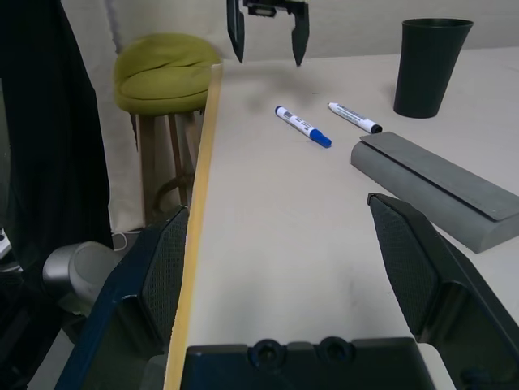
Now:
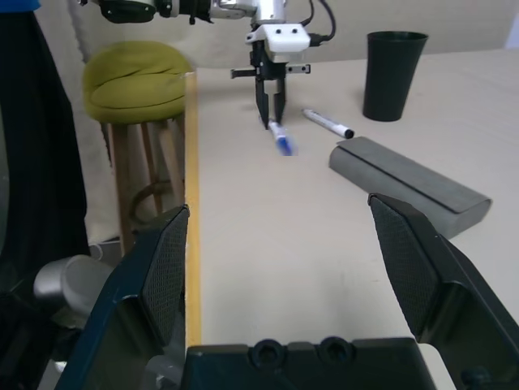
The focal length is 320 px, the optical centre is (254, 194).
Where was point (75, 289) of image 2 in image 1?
[82, 276]
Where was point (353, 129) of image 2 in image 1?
[381, 125]
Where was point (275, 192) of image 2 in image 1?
[289, 187]
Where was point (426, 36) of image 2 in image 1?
[470, 23]
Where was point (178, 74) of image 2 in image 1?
[207, 66]
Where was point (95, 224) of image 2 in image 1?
[121, 213]
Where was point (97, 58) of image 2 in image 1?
[129, 50]
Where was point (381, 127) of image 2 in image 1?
[414, 125]
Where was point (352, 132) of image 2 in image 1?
[379, 128]
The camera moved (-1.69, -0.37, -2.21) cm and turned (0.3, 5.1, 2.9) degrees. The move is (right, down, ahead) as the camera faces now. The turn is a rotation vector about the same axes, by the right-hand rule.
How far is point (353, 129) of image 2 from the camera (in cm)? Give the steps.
In image 1: (381, 125)
Lens distortion: small
With the camera's turn undone = (381, 125) rotated by (-0.3, -5.1, -2.9) degrees = (346, 123)
Disparity in x = 346 - 353 = -7 px, too small to triangulate
Depth by eye ~ 48.1 cm
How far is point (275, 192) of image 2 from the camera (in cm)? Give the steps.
In image 1: (289, 187)
Lens distortion: small
With the camera's turn undone = (289, 187) rotated by (-0.3, -5.1, -2.9) degrees = (260, 188)
Disparity in x = 260 - 275 = -15 px
Pixels from centre = 260 - 254 = 6 px
Depth = (focal length * move right - pixels from centre * move ahead) / disparity = (320 * (-1.69) - 6 * (-2.21)) / (-15) = (-540.8 - (-13.26)) / (-15) = -527.54 / (-15) = 35.2 cm
